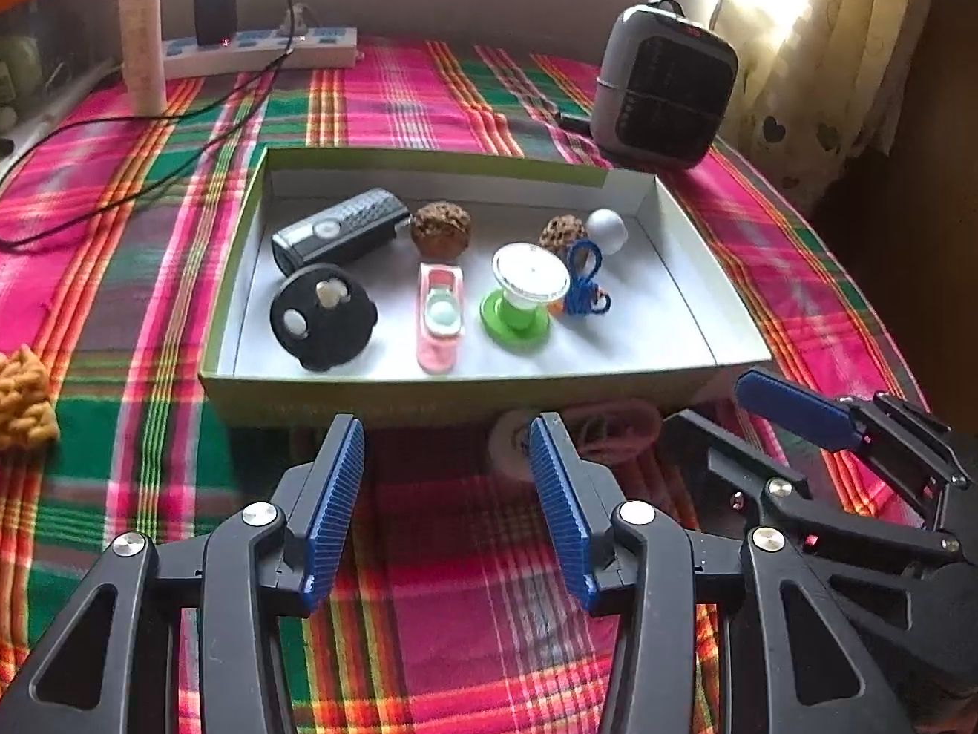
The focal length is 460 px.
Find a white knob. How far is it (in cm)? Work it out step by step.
Pixel: (606, 229)
Opposite edges: (591, 213), (622, 246)
Apparent size = √((622 − 591)² + (246 − 213)²) = 45 px
Actual size ≈ 2.6 cm
Distance from the camera = focal length × actual size / apparent size = 460 × 2.6 / 45 = 26.6 cm
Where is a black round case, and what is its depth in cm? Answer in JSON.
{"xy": [322, 317], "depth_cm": 17.3}
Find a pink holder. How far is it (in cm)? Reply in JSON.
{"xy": [441, 317], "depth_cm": 17.8}
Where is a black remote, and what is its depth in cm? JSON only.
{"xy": [339, 233], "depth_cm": 20.2}
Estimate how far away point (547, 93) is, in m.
0.439
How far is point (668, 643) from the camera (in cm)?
4.5
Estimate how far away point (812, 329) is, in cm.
25.5
